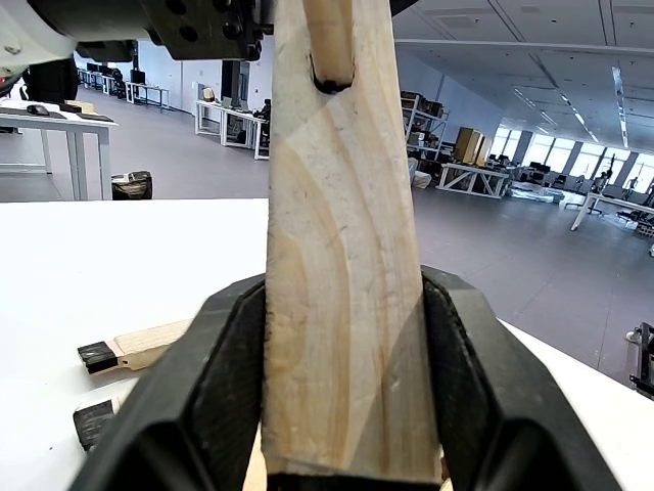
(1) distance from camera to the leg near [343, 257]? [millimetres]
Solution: 77 millimetres.
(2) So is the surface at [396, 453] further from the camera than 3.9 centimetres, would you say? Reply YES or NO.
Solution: YES.
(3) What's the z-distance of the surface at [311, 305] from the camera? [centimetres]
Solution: 7.5 centimetres.
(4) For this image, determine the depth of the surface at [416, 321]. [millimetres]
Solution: 74 millimetres.
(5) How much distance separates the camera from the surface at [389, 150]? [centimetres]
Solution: 8.3 centimetres.
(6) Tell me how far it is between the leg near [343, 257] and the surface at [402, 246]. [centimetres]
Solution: 1.5 centimetres.
